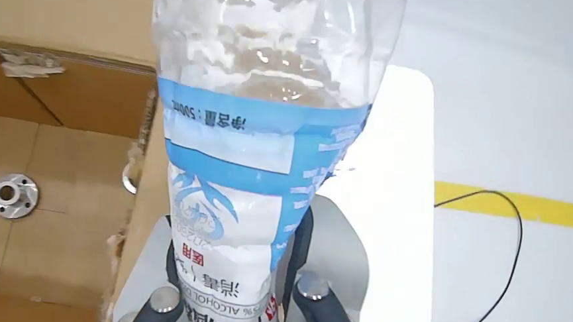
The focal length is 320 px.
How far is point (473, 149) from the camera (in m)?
1.202
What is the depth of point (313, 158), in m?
0.071
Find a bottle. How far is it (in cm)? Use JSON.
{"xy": [275, 28], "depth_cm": 6.0}
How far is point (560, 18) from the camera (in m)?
1.431
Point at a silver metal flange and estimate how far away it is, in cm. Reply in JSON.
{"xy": [13, 196], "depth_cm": 38.0}
